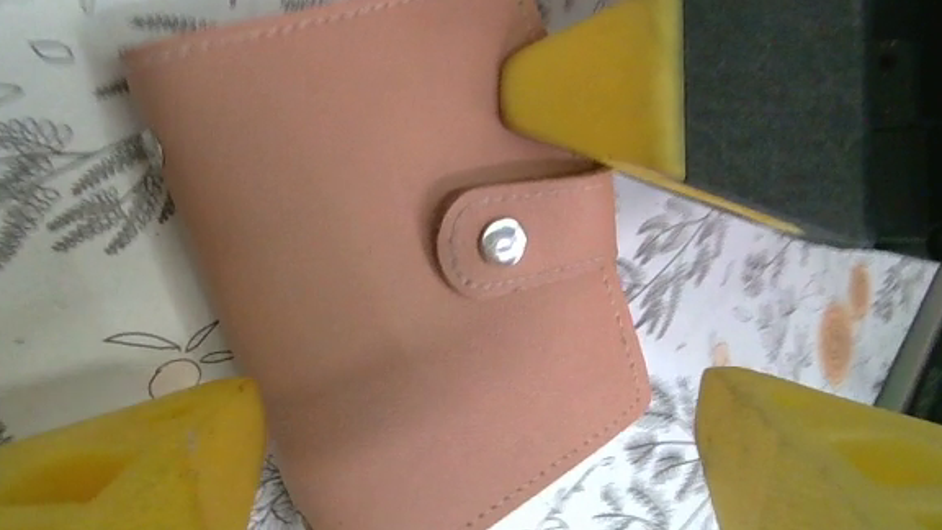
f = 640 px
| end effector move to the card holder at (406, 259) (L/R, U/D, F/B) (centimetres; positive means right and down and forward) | -1, 0, 3 |
